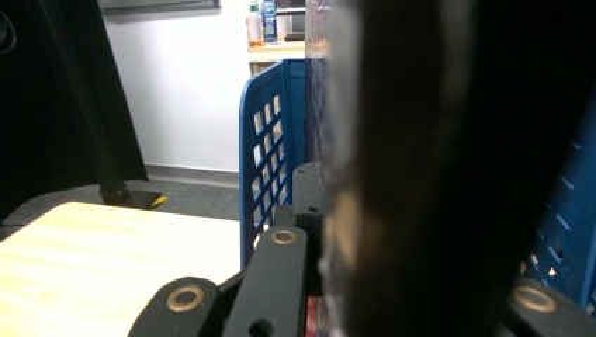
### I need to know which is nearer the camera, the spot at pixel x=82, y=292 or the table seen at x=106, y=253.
the spot at pixel x=82, y=292

